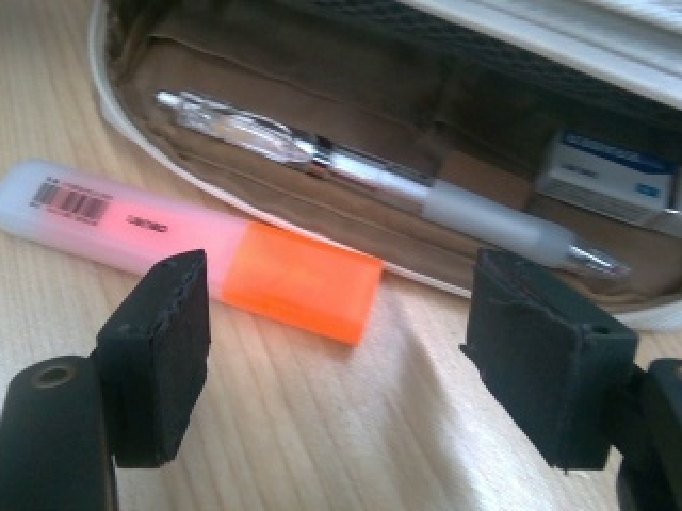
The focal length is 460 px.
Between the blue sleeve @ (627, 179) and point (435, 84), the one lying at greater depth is point (435, 84).
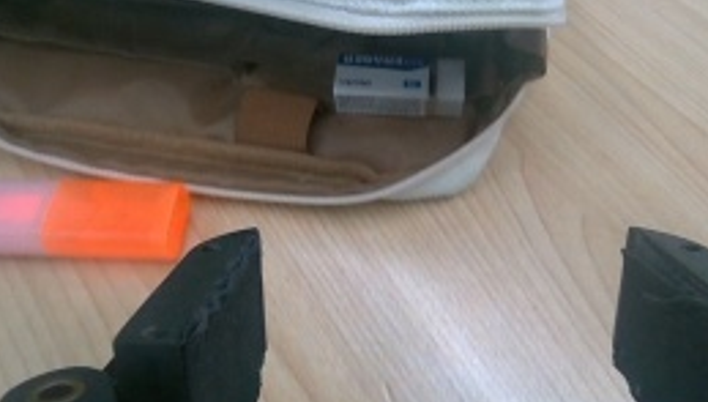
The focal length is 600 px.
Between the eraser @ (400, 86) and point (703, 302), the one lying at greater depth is the eraser @ (400, 86).
